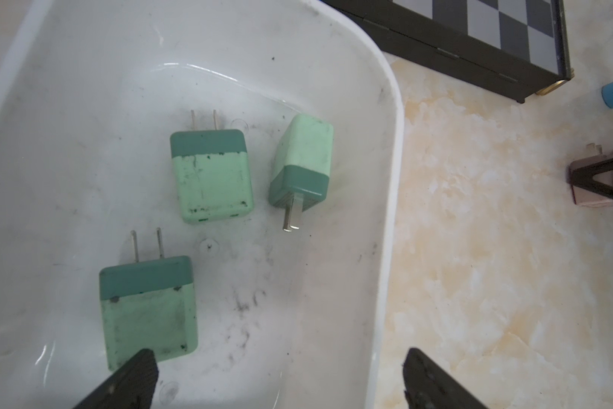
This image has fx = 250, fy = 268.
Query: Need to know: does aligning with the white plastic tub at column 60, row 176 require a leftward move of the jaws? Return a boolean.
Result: true
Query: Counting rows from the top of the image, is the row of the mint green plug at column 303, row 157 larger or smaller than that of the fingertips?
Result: smaller
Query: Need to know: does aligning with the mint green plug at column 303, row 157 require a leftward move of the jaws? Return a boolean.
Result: false
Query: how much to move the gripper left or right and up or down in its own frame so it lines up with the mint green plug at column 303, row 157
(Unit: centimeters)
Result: 1.1 centimeters right; 5.5 centimeters up
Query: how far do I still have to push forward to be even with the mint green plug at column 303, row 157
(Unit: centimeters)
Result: 7.6 centimeters
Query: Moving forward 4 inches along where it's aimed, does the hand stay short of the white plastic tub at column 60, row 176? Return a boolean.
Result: false
